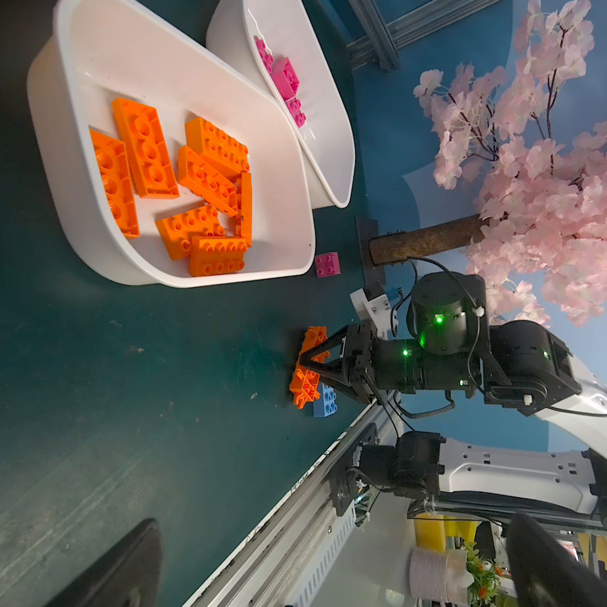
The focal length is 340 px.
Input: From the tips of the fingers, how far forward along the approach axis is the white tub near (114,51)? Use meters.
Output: 0.223 meters ahead.
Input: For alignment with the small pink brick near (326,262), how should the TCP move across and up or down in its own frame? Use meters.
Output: Move 0.009 meters to the left and 0.053 meters down.
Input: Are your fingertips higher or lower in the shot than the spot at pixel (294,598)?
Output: In the shot, the fingertips appear higher than the spot at pixel (294,598).
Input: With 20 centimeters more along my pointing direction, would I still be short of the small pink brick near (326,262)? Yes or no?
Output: Yes
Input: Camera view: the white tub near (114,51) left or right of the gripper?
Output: Confirmed: left.
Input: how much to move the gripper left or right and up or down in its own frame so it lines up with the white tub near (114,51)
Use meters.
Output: The alignment correction needed for the white tub near (114,51) in gripper coordinates is 0.145 meters to the left and 0.144 meters up.
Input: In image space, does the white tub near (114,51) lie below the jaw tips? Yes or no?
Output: No.
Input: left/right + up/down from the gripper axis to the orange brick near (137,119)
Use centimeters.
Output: To line the gripper up with the orange brick near (137,119) in its own frame, it should move 14.5 centimeters to the left and 10.9 centimeters up.
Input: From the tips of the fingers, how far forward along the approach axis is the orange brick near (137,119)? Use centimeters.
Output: Something like 23.4 centimeters.
